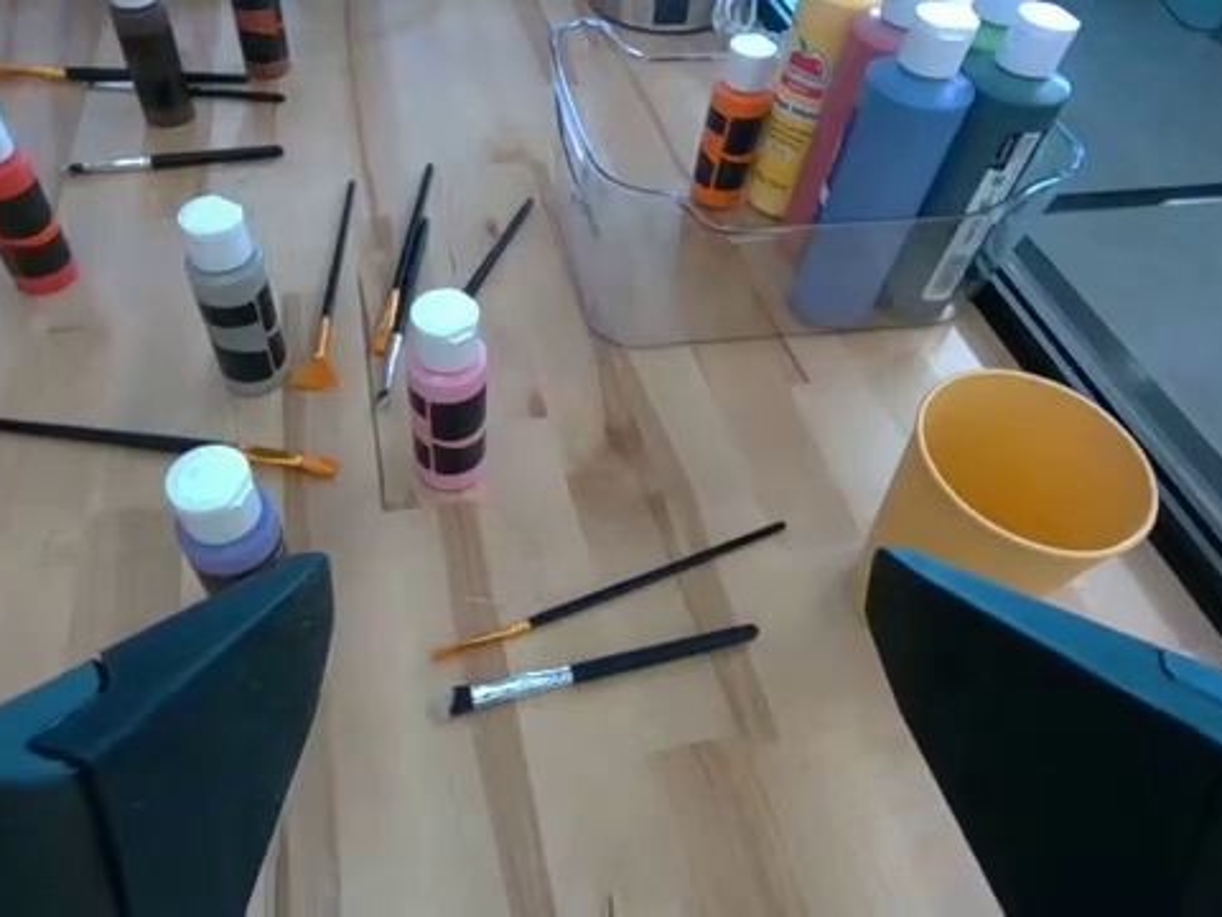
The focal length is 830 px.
To fit around the pink bottle at (449, 347), the fingers should spread 0.03 m.
The real width of the grey-labelled bottle at (227, 276) is roughly 0.03 m.
Of the purple bottle at (227, 523) and the pink bottle at (449, 347), the one farther from the camera is the pink bottle.
